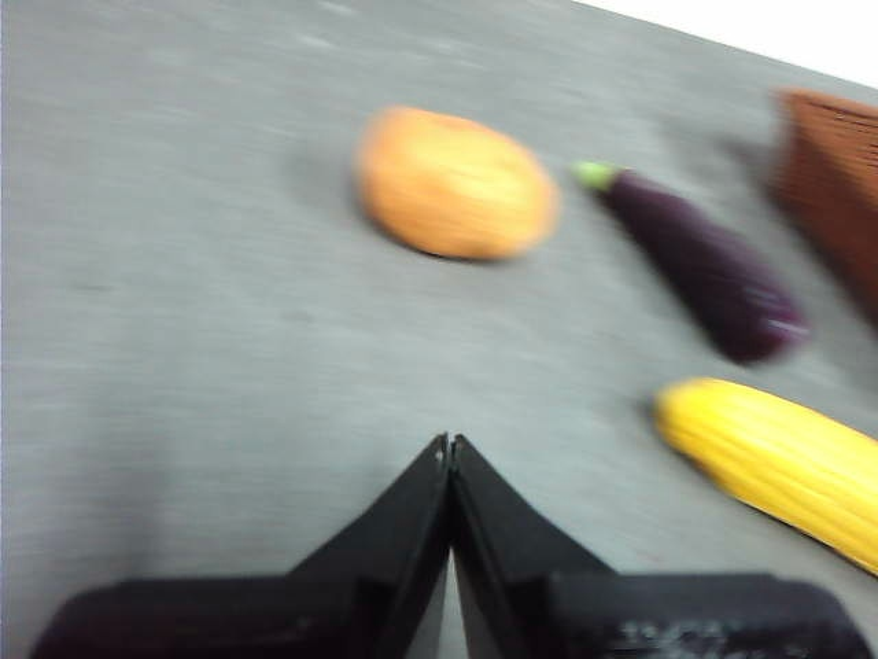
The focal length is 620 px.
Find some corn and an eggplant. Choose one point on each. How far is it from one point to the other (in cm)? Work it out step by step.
Corn: pixel (797, 466), depth ≈ 22.8 cm
Eggplant: pixel (727, 284), depth ≈ 30.7 cm
Difference in the image plane ≈ 7.3 cm
Depth difference = 30.7 − 22.8 = 7.9 cm
Total distance = √(difference in the image plane² + depth difference²) = √(7.3² + 7.9²) = 10.8 cm
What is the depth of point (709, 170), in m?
0.477
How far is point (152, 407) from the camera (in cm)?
20.2
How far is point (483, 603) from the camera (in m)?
0.089
